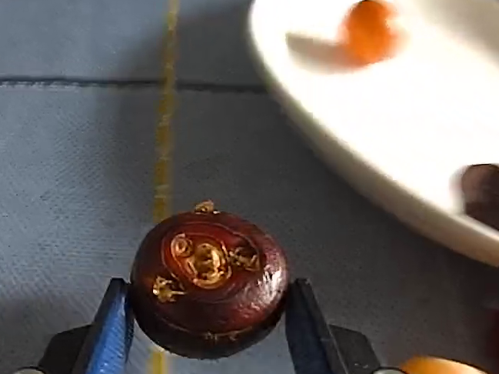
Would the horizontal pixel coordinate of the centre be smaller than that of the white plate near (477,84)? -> Yes.
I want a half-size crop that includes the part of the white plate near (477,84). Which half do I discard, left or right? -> Left.
